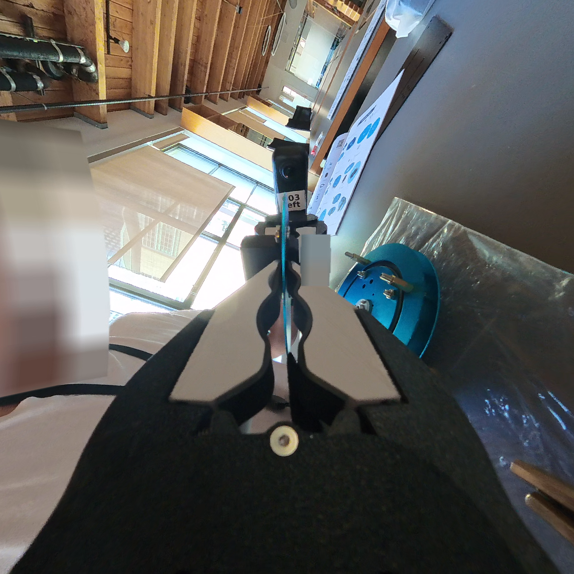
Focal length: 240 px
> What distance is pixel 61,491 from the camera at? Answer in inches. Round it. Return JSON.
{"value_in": 8}
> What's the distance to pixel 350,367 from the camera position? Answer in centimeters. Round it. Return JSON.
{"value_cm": 7}
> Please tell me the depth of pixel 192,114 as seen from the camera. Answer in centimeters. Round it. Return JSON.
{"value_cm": 425}
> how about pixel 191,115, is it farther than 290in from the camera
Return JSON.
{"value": false}
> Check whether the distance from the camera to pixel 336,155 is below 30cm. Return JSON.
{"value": false}
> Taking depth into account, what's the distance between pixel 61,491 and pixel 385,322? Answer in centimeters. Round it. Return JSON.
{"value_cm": 31}
